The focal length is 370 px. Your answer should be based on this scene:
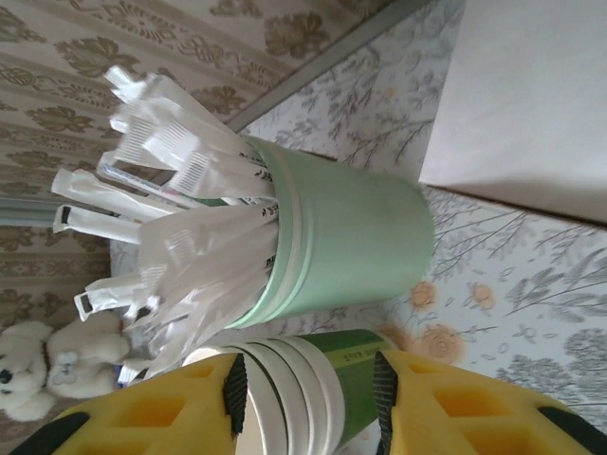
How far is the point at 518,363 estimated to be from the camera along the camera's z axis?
0.237 m

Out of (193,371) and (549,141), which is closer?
(193,371)

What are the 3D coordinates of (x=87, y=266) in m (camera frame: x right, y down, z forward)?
(-0.466, 0.084, 0.783)

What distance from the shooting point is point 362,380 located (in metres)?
0.240

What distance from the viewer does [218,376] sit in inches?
2.98

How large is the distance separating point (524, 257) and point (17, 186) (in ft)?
2.514

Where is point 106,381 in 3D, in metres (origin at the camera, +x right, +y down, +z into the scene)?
(-0.358, 0.277, 0.657)

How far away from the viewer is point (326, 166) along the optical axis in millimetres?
218

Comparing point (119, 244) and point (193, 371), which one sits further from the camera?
point (119, 244)

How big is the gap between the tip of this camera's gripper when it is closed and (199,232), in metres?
0.062

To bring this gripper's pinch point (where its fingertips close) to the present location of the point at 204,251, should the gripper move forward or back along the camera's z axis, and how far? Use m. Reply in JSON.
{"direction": "forward", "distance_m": 0.037}

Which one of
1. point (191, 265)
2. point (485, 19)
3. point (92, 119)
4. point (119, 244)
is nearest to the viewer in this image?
point (191, 265)

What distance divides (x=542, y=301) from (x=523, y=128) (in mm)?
108

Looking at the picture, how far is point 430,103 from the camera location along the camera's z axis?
0.947 feet

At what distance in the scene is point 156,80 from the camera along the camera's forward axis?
12.6cm

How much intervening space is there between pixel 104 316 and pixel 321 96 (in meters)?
0.591

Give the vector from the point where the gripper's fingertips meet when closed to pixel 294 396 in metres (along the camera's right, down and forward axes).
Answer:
(-0.007, 0.051, 0.095)

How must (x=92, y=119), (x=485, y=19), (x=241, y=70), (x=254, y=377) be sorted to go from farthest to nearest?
(x=92, y=119), (x=241, y=70), (x=485, y=19), (x=254, y=377)

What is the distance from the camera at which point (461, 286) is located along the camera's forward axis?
10.43 inches

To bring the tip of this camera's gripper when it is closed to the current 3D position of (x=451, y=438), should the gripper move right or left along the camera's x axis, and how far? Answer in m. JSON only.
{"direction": "right", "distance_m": 0.021}

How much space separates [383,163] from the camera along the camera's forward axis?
0.316 metres

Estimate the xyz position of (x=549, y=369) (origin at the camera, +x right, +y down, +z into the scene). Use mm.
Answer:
(150, 87, 225)

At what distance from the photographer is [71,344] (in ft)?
2.060

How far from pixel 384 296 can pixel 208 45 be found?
29.3 cm

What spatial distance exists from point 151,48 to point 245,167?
0.283 m

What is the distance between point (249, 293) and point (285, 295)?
26mm

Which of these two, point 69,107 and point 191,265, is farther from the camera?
point 69,107
